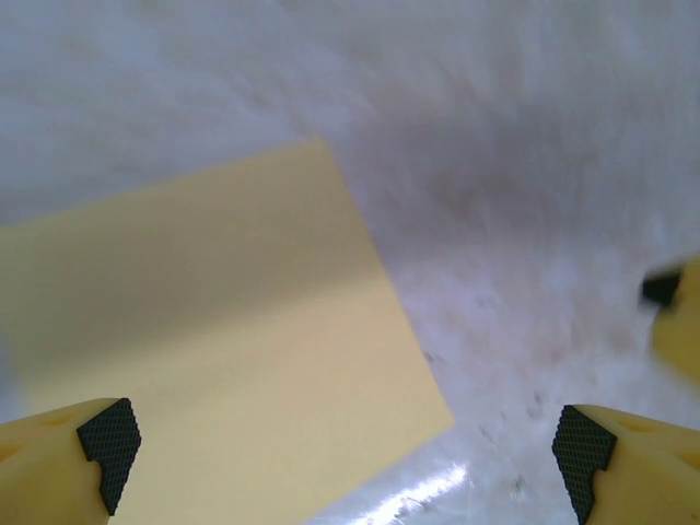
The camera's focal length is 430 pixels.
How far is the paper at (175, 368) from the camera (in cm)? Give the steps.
Real size ≈ 18.7 cm
Endpoints: (34, 412), (397, 301)
Apparent size = √((397 − 34)² + (412 − 301)²) = 380 px
Distance = focal length × real size / apparent size = 430 × 18.7 / 380 = 21.2 cm
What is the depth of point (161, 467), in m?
0.20
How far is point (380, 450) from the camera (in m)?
0.23
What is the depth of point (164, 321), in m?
0.21
